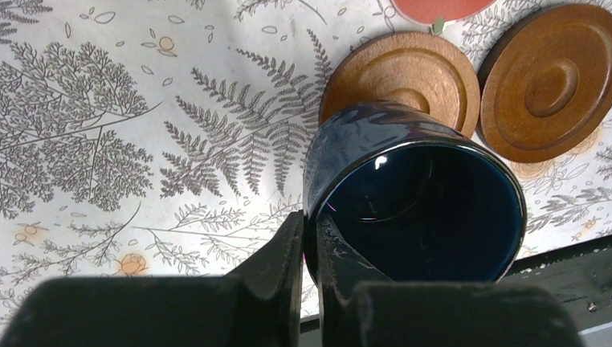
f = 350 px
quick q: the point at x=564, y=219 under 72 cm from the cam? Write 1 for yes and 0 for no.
1
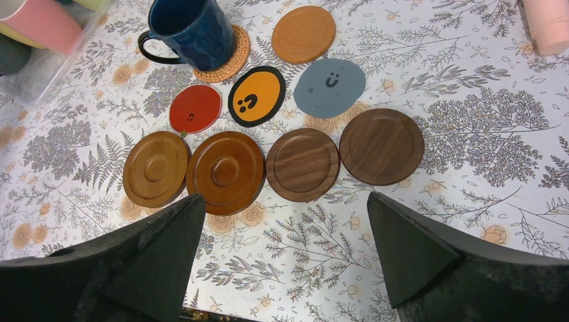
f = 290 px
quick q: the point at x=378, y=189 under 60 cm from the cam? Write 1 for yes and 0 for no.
1
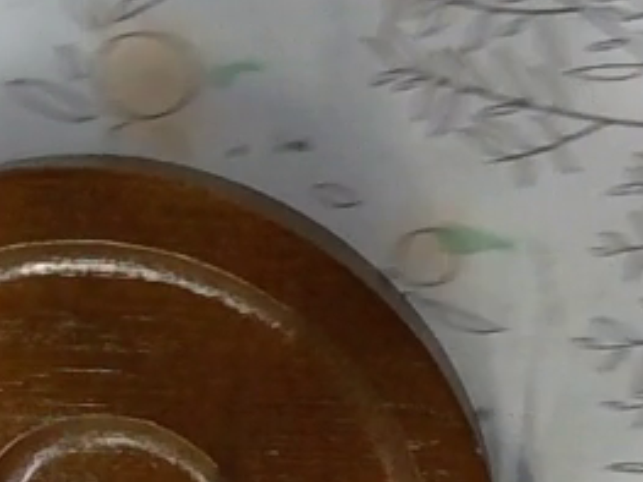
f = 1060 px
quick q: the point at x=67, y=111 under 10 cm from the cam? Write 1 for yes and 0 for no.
0
